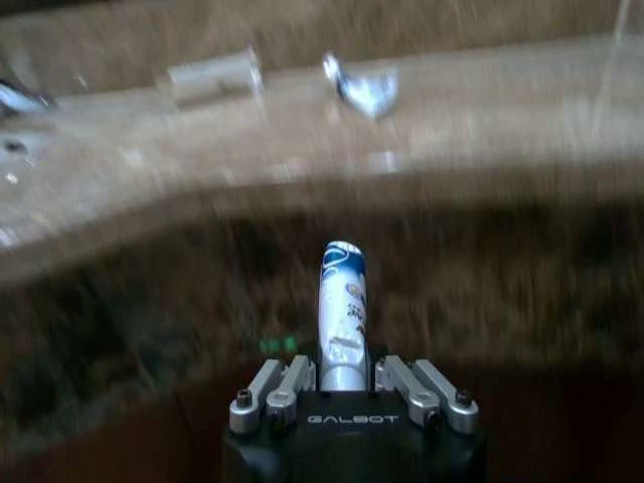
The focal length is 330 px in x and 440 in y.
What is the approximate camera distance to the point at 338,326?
0.211 meters

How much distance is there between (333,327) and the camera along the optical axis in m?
0.211

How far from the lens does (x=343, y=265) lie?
0.250 metres

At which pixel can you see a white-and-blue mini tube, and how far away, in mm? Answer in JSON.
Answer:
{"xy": [340, 312], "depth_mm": 220}
